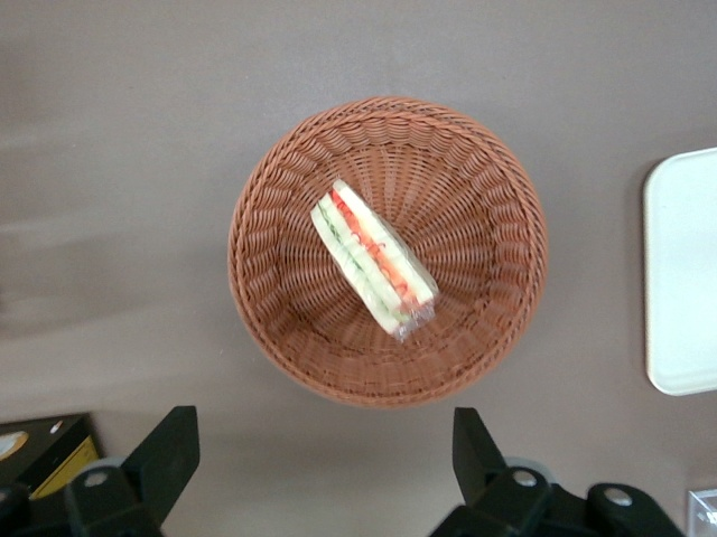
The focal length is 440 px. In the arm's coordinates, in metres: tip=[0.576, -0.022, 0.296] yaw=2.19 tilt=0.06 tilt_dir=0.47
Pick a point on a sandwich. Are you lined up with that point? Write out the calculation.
Sandwich: pixel (373, 257)
Spot straight below the gripper: (347, 281)
Gap right in the picture: about 0.021 m
Gap up in the picture: about 0.021 m
Picture right, in the arm's axes = (cos(yaw), sin(yaw)) = (cos(2.19), sin(2.19)) = (-0.580, 0.814)
Picture up, in the arm's axes = (-sin(yaw), cos(yaw)) = (-0.814, -0.580)
Move = gap right * picture right + gap up * picture up = 0.021 * (-0.580, 0.814) + 0.021 * (-0.814, -0.580) = (-0.029, 0.005) m
New position = tip + move = (0.576, -0.022) + (-0.029, 0.005) = (0.547, -0.017) m
Distance to move = sqrt((-0.029)^2 + 0.005^2) = 0.029 m
Lined up (within 0.02 m)? 0.029 >= 0.02, so no
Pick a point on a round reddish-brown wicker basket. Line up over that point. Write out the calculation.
Round reddish-brown wicker basket: pixel (269, 302)
Spot straight below the gripper: (347, 281)
Gap right in the picture: about -0.081 m
Gap up in the picture: about -0.037 m
Picture right, in the arm's axes = (cos(yaw), sin(yaw)) = (cos(2.19), sin(2.19)) = (-0.580, 0.814)
Picture up, in the arm's axes = (-sin(yaw), cos(yaw)) = (-0.814, -0.580)
Move = gap right * picture right + gap up * picture up = -0.081 * (-0.580, 0.814) + (-0.037) * (-0.814, -0.580) = (0.077, -0.044) m
New position = tip + move = (0.576, -0.022) + (0.077, -0.044) = (0.653, -0.066) m
Distance to move = sqrt(0.077^2 + (-0.044)^2) = 0.089 m
Lined up before moving (within 0.02 m)? 0.089 >= 0.02, so no
